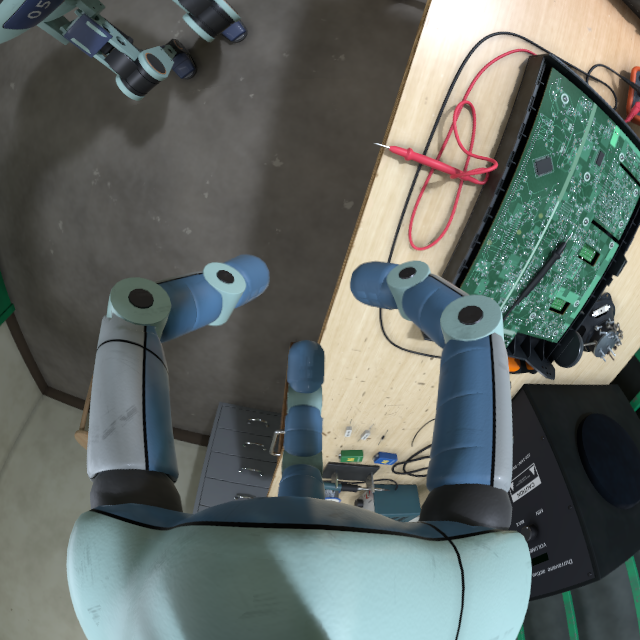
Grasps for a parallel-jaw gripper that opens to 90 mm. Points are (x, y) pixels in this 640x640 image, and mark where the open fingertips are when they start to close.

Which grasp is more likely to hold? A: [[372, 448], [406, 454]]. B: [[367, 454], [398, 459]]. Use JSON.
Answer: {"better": "B", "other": "slips"}

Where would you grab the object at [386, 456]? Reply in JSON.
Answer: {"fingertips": [[368, 451], [401, 458]]}

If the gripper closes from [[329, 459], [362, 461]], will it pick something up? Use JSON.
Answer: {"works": false, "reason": "misses"}

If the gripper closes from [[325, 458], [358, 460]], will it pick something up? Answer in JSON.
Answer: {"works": false, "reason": "misses"}

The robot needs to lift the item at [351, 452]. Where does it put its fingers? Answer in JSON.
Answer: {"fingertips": [[330, 452], [369, 454]]}

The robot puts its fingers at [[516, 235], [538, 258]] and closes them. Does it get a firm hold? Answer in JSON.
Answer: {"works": false, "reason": "misses"}

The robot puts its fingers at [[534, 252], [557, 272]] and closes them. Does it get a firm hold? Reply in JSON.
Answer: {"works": true}

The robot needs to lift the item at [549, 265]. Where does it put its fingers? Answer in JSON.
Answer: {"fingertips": [[529, 262], [547, 281]]}

